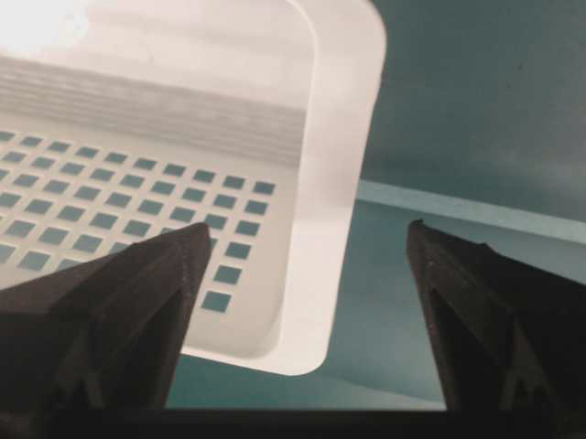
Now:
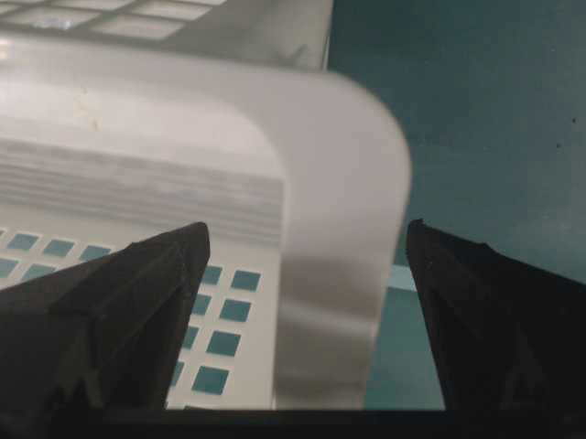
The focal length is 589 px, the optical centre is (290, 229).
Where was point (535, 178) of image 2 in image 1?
[491, 113]
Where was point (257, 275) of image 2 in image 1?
[272, 186]
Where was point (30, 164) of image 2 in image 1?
[95, 91]
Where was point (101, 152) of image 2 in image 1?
[154, 82]
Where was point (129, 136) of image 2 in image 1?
[177, 69]
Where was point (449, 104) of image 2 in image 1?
[427, 51]
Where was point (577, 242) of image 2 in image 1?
[524, 167]
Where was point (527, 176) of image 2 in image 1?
[486, 110]
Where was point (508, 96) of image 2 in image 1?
[472, 45]
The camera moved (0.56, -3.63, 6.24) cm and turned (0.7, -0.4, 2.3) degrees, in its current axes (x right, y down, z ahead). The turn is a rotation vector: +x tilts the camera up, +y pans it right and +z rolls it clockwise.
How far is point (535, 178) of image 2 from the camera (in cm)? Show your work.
In image 1: (491, 113)
Lens distortion: small
With the camera's turn undone = (491, 113) rotated by (-0.7, 0.4, -2.3) degrees = (490, 112)
Disparity in y = 112 - 178 = -66 px
Pixels from centre = 112 - 229 = -117 px
Depth = (focal length × move down - pixels from centre × move ahead) / disparity = (589 × (-3.63) - (-117) × 6.24) / (-66) = (-2138.07 - (-730.08)) / (-66) = -1407.99 / (-66) = 21.3 cm
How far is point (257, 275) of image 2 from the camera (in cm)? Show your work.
In image 1: (272, 186)
Lens distortion: small
With the camera's turn undone = (272, 186) rotated by (-0.7, 0.4, -2.3) degrees = (275, 194)
Disparity in y = 194 - 275 = -81 px
Pixels from centre = 194 - 229 = -35 px
Depth = (focal length × move down - pixels from centre × move ahead) / disparity = (589 × (-3.63) - (-35) × 6.24) / (-81) = (-2138.07 - (-218.4)) / (-81) = -1919.67 / (-81) = 23.7 cm
